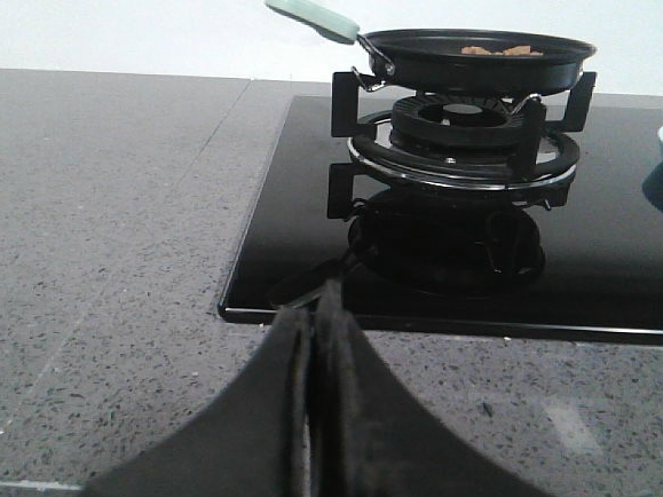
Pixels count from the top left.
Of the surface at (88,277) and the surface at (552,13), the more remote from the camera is the surface at (552,13).
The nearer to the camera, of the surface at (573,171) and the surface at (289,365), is the surface at (289,365).
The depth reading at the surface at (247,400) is 0.08 m.
